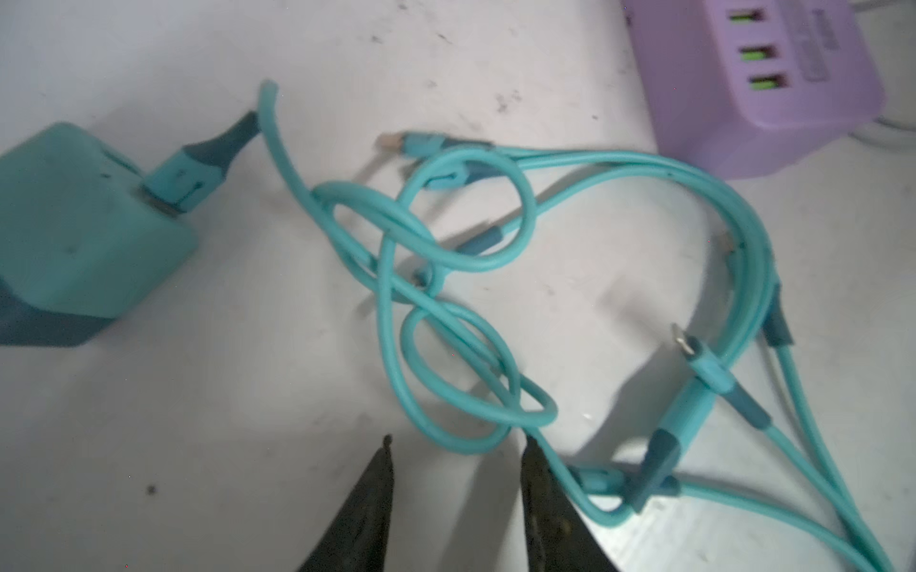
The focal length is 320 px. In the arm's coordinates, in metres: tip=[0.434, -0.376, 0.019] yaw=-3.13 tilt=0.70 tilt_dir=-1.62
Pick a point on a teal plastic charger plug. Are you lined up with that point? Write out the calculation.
Teal plastic charger plug: pixel (97, 237)
Spot straight below the gripper: (452, 460)
Offset right in the picture ~ -0.088 m
Offset up in the picture ~ 0.056 m
Picture right, in the arm's axes = (cos(yaw), sin(yaw)) = (cos(-3.13), sin(-3.13)) = (-1.000, -0.012)
Picture up, in the arm's axes = (-sin(yaw), cos(yaw)) = (0.012, -1.000)
Move = offset right * picture right + offset up * picture up = -0.088 * (-1.000, -0.012) + 0.056 * (0.012, -1.000) = (0.089, -0.055) m
New position = tip + move = (0.434, -0.376) + (0.089, -0.055) = (0.523, -0.431) m
Length of the move = sqrt(0.089**2 + (-0.055)**2) = 0.105 m
Lined up (within 0.02 m)? 0.105 >= 0.02, so no
